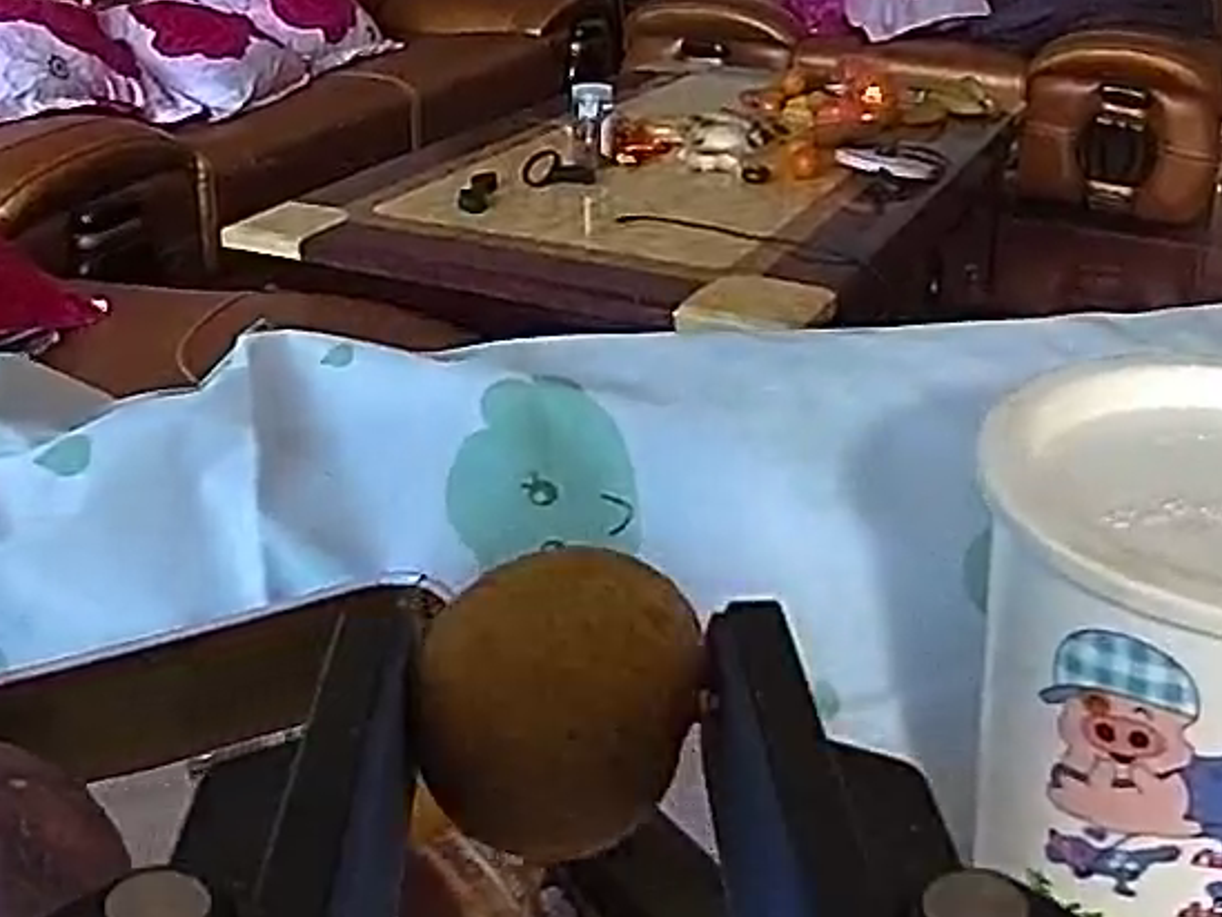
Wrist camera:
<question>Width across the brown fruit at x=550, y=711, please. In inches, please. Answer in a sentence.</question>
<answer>Width-wise, the brown fruit at x=550, y=711 comes in at 0.9in.</answer>
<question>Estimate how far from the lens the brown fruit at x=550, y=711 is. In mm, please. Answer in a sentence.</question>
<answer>Looking through the camera, the brown fruit at x=550, y=711 is about 108mm away.</answer>
